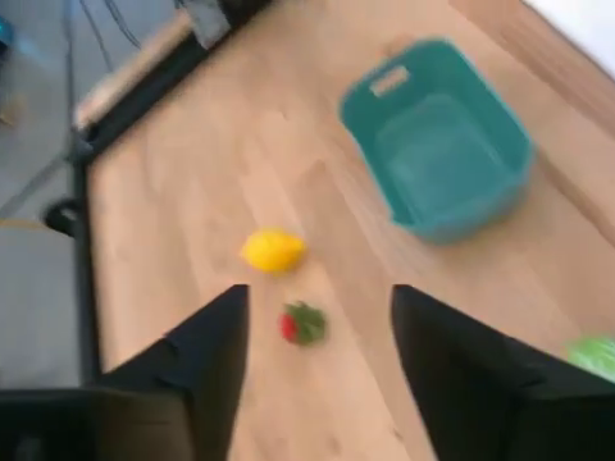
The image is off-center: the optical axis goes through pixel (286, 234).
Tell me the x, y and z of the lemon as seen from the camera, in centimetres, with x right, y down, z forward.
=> [-1.1, 1.4, 37.5]
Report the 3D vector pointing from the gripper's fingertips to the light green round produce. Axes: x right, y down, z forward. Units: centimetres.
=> [16.0, 4.6, 11.0]
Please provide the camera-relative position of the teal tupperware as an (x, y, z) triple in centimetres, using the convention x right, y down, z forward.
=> [13.0, -9.3, 36.2]
